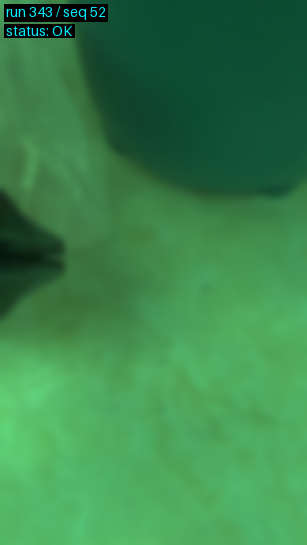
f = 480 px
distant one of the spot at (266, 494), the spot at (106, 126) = The spot at (106, 126).
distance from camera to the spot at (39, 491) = 28cm.
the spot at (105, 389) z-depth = 30cm.
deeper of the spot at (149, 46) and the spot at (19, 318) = The spot at (19, 318).
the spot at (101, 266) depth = 33cm.
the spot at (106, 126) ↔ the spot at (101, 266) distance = 10cm.
